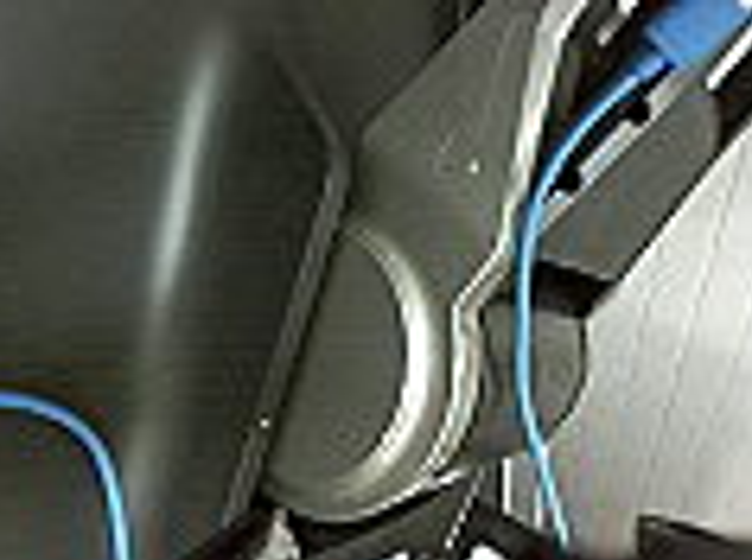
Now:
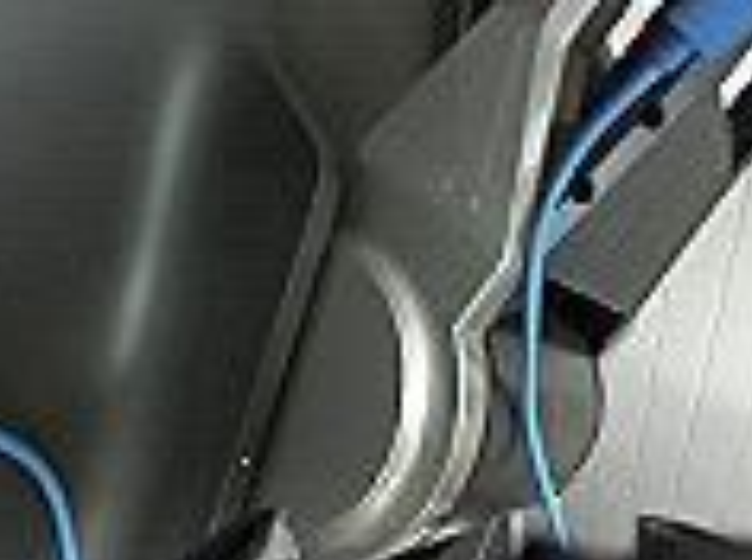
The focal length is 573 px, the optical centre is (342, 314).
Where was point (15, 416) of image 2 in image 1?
[66, 390]
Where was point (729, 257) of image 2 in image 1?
[723, 209]
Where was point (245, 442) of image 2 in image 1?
[267, 402]
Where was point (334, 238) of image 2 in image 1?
[345, 224]
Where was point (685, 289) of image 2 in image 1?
[680, 238]
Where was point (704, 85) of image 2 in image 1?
[691, 78]
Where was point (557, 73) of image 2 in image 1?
[551, 71]
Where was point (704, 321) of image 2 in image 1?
[697, 265]
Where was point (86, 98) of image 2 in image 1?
[113, 100]
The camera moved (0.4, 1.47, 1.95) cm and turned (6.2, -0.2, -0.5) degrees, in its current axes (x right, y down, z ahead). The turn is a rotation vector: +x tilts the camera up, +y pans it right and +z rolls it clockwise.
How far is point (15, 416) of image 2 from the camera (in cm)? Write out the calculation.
Match in image 1: (66, 390)
Lens distortion: small
With the camera's turn undone = (66, 390) rotated by (-6.2, 0.2, 0.5) degrees = (62, 452)
Disparity in x = 62 - 15 = 47 px
Pixels from centre = 62 - 342 = -280 px
Depth = (focal length * move right - pixels from centre * move ahead) / disparity = (573 * 0.4 - (-280) * 1.95) / 47 = (229.2 - (-546)) / 47 = 775.2 / 47 = 16.5 cm
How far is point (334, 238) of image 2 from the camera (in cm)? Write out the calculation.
Match in image 1: (345, 224)
Lens distortion: small
With the camera's turn undone = (345, 224) rotated by (-6.2, 0.2, 0.5) degrees = (347, 287)
Disparity in y = 287 - 238 = 49 px
Pixels from centre = 287 - 314 = -27 px
Depth = (focal length * move down - pixels from centre * move ahead) / disparity = (573 * 1.47 - (-27) * 1.95) / 49 = (842.31 - (-52.65)) / 49 = 894.96 / 49 = 18.3 cm
